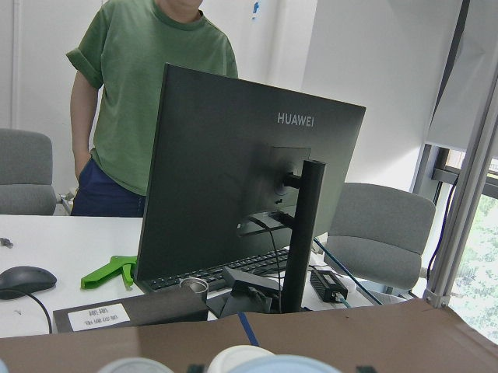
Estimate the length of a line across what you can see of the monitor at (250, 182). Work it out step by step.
True span ~ 31.1 cm
Opposite edges: (239, 258), (265, 85)
Apparent span = sqrt((265 - 239)**2 + (258 - 85)**2) = 175 px
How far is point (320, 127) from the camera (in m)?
0.705
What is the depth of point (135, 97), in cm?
105.0
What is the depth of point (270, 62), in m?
2.082
